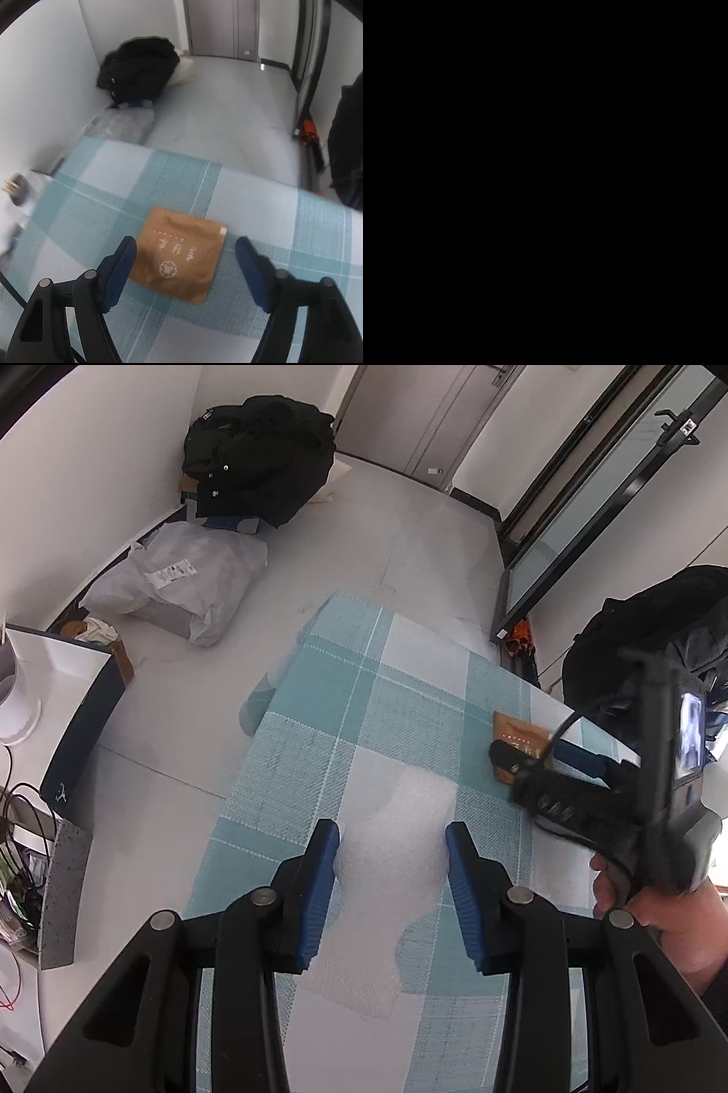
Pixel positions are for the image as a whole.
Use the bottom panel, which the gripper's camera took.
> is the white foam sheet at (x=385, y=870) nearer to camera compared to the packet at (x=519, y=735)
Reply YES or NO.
YES.
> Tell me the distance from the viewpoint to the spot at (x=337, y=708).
225mm.
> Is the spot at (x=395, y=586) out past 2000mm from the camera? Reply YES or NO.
NO.
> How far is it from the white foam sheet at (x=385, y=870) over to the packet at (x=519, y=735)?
164mm.
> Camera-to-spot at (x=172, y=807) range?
537mm.
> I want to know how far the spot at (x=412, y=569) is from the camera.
1157mm.
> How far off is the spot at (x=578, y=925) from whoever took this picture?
61mm.
